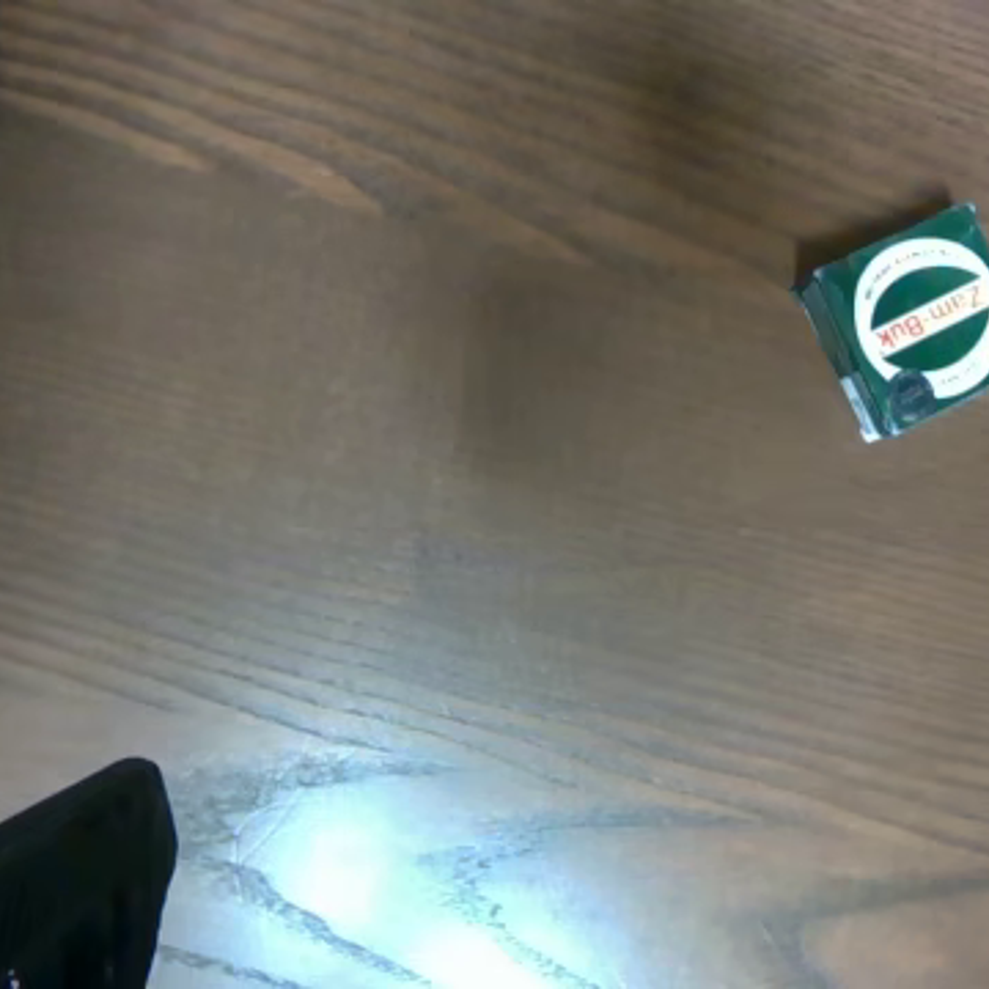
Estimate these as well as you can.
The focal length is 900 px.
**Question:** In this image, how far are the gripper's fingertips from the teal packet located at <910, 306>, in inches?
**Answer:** 10.1 in.

